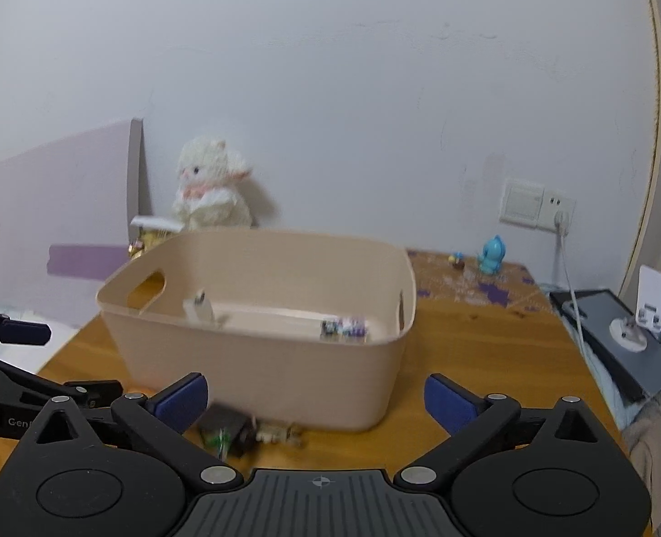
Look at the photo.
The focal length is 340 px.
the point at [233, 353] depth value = 23.5 cm.
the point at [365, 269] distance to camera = 40.5 cm.
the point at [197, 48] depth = 55.6 cm.
